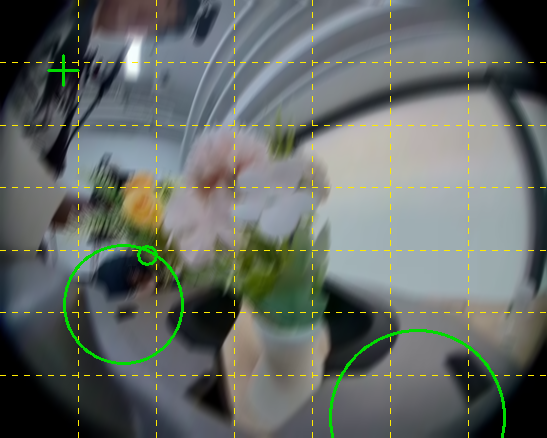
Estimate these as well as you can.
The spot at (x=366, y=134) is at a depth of 0.616 meters.
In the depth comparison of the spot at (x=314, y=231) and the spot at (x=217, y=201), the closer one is the spot at (x=217, y=201).
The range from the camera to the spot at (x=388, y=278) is 0.524 meters.
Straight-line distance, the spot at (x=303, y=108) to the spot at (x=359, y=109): 0.364 meters.
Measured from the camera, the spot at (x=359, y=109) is 0.586 meters away.
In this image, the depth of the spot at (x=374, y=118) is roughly 0.560 meters.
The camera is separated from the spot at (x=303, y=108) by 0.687 meters.
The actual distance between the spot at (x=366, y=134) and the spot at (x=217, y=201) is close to 0.947 meters.
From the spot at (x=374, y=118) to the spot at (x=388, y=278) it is 0.940 meters.
